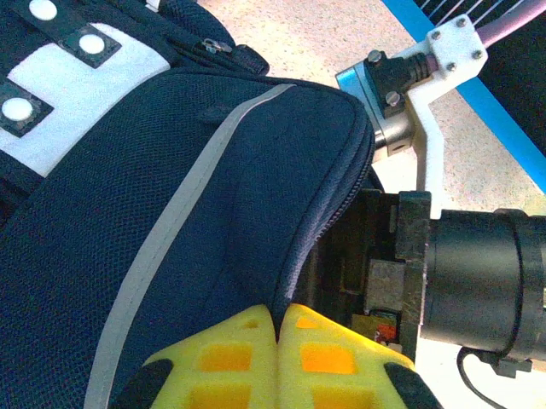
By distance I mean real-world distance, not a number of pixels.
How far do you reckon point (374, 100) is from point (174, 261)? About 4.0 inches
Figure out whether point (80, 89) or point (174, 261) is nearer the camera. Point (174, 261)
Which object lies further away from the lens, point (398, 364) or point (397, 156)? Point (397, 156)
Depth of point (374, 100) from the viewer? About 5.4 inches
